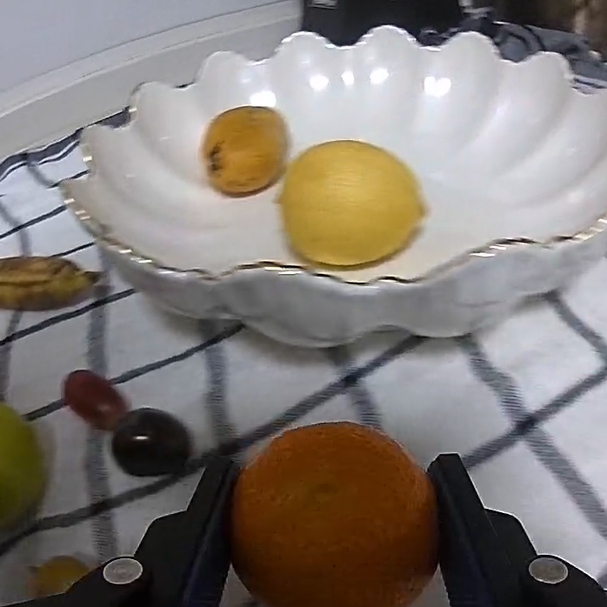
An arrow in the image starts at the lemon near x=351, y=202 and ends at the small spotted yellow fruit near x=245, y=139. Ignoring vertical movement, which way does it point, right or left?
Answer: left
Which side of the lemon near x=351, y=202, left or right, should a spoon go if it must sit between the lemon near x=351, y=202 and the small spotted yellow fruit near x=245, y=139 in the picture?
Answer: left
